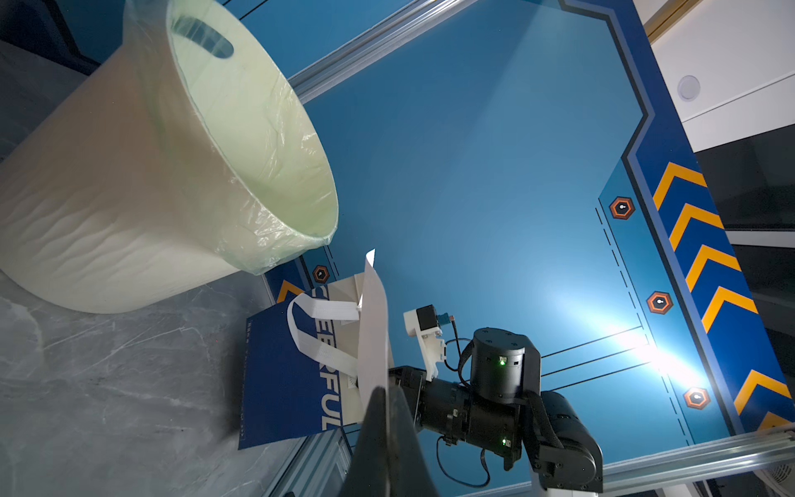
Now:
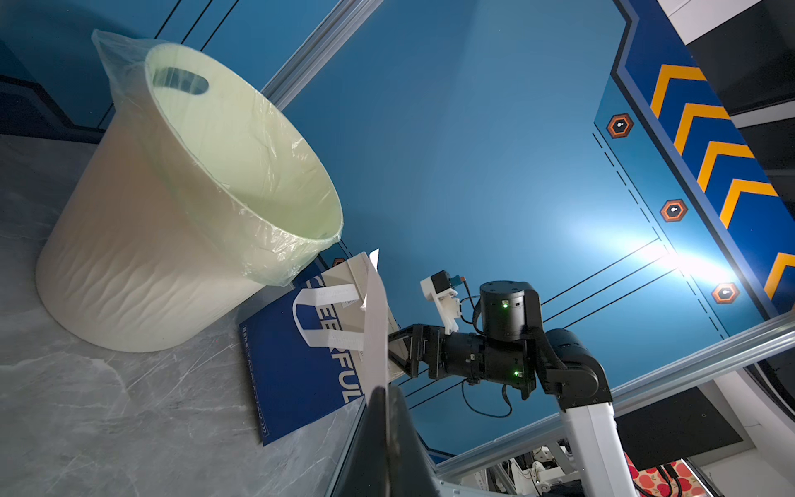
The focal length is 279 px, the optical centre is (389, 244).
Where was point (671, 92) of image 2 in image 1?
[673, 190]
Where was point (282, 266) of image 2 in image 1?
[260, 253]
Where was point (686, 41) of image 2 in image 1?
[694, 149]
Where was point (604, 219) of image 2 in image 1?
[592, 293]
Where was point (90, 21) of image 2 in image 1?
out of view
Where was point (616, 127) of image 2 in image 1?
[618, 208]
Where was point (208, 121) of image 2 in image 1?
[223, 88]
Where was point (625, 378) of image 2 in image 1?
hidden
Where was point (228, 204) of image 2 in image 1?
[219, 168]
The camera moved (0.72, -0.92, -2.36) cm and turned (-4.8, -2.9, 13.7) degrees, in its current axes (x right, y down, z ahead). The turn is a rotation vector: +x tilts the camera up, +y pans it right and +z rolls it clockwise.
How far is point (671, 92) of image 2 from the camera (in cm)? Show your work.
In image 1: (673, 190)
Lens distortion: small, but non-square pixels can throw off triangulation
Depth by eye ≈ 53.6 cm
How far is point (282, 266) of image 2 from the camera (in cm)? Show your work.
In image 1: (260, 253)
Lens distortion: small
Without the rotation = (260, 253) rotated by (4.8, 2.9, -13.7) degrees = (280, 258)
Disparity in y = 258 - 266 = -8 px, too small to triangulate
Depth by eye ≈ 29.7 cm
